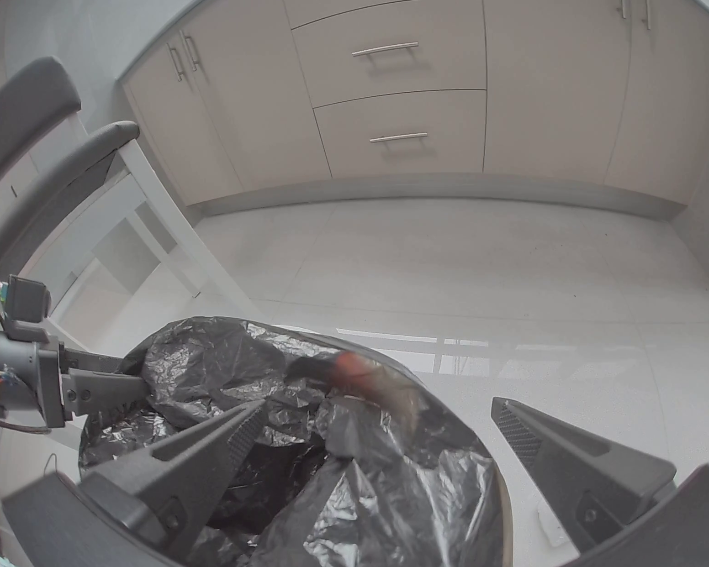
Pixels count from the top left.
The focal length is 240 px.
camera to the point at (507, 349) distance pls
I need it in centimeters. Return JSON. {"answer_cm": 35.0}
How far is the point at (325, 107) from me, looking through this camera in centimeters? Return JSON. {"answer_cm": 54.8}
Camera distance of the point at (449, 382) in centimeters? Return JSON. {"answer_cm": 34.5}
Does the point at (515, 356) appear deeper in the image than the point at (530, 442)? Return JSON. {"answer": true}
